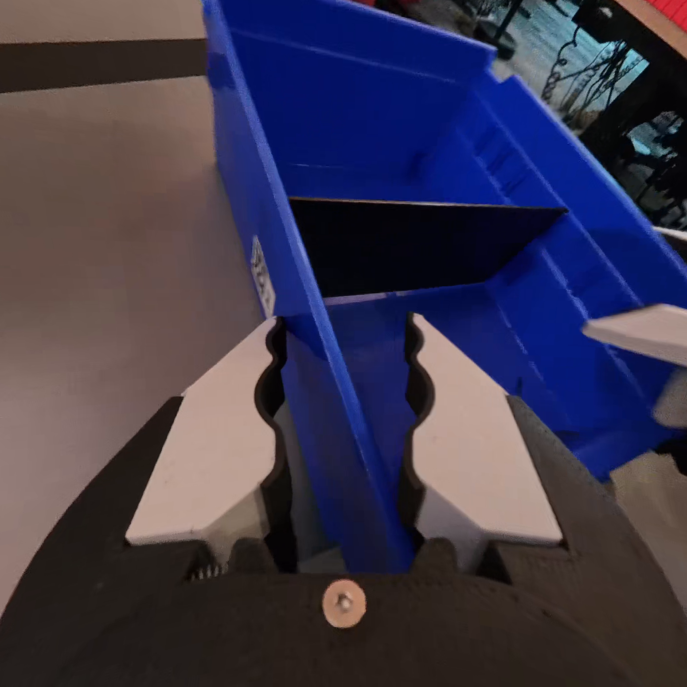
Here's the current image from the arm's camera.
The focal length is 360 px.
**Question:** I need to know if point x=110, y=332 is closer than 3 inches to the camera.
A) No
B) Yes
**Answer:** A

**Question:** Compare the depth of point x=673, y=172 and point x=128, y=502; which is closer to the camera?
A) point x=128, y=502
B) point x=673, y=172
**Answer:** A

**Question:** Given 12 inches, is point x=333, y=523 nearer the camera than that?
A) No
B) Yes
**Answer:** B

**Question:** Range to point x=69, y=385?
A) 6.5 inches
B) 9.2 inches
**Answer:** A

**Question:** For my depth test, please say which of point x=584, y=72 and point x=364, y=397 is the farther object.
A) point x=584, y=72
B) point x=364, y=397
**Answer:** A

